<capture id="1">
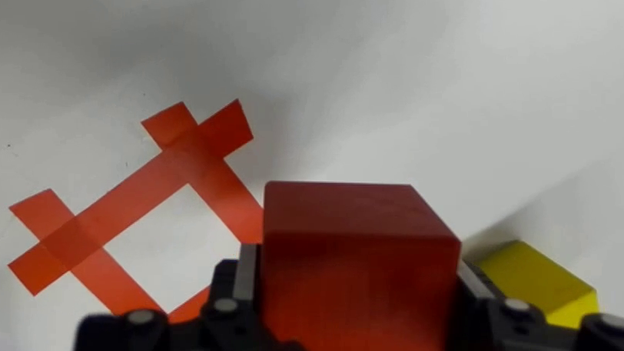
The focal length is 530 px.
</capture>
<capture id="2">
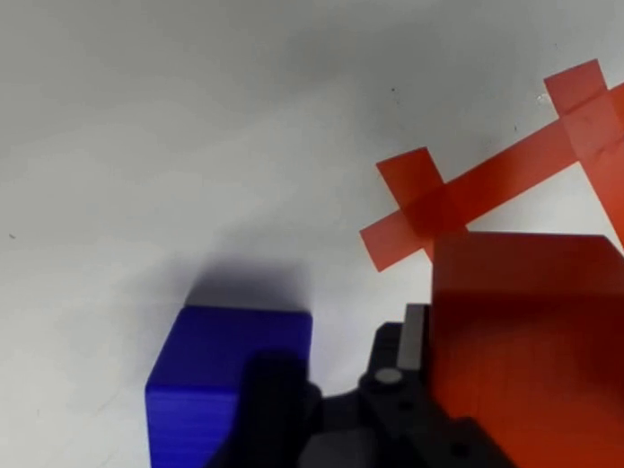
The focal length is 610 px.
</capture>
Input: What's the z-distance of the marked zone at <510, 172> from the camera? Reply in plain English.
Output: Close to 0.214m.
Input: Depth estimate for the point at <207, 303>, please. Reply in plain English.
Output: Looks like 0.245m.
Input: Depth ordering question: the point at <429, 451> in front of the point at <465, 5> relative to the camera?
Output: Yes
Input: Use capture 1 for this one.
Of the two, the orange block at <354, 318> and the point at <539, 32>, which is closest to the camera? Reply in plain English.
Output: The orange block at <354, 318> is closer to the camera.
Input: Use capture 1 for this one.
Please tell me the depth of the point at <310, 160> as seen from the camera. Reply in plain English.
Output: Depth: 0.237m.
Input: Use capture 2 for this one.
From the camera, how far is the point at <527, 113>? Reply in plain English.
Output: Roughly 0.205m.
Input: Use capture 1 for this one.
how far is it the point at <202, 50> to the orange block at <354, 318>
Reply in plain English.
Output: Around 0.119m.
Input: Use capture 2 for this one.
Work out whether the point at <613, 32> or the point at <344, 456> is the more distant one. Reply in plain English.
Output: The point at <613, 32> is more distant.
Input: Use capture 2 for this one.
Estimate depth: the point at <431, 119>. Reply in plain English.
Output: Its depth is about 0.209m.
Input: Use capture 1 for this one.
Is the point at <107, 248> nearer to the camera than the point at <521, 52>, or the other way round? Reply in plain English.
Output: Pretty sure it's the point at <107, 248>.
